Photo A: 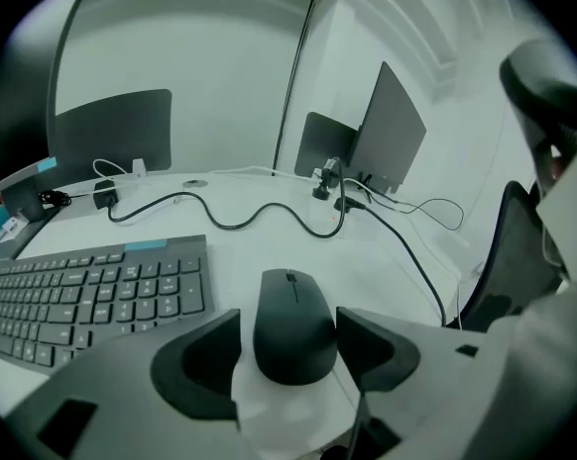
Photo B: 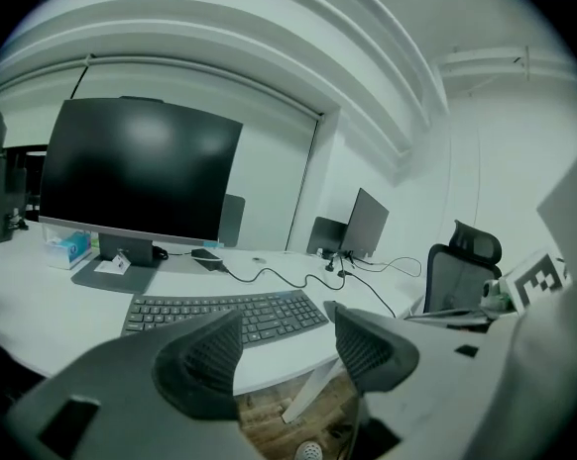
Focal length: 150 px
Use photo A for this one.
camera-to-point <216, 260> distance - 16.1 cm
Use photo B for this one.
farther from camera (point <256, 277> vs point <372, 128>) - Point <372, 128>
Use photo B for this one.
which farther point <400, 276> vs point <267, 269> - Point <400, 276>
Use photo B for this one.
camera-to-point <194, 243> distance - 32.1 cm
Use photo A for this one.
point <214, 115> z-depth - 51.8 cm
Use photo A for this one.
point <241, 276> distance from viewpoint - 15.1 cm
